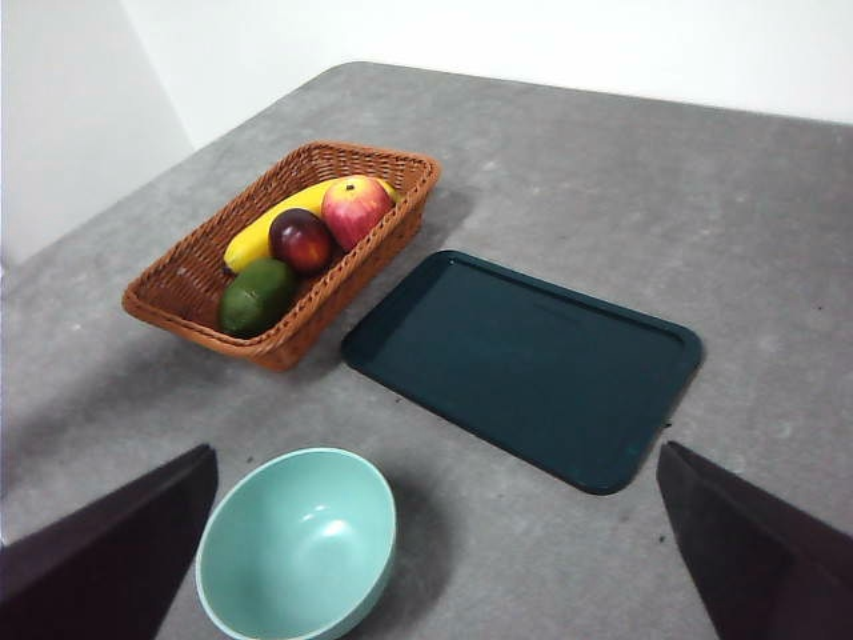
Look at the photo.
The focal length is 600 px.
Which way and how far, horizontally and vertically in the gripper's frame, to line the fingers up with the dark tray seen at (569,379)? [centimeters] Move the gripper 10.2cm right and 14.0cm down.
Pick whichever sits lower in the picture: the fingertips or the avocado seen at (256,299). In the picture, the fingertips appear lower than the avocado seen at (256,299).
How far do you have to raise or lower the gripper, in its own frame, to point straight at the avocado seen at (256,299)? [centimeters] Move the gripper 10.5cm down.
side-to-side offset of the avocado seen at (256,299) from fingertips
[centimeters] 16.0cm left, more or less.
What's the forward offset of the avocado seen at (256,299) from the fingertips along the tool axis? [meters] 0.400m along the approach axis.
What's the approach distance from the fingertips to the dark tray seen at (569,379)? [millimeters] Approximately 312mm.
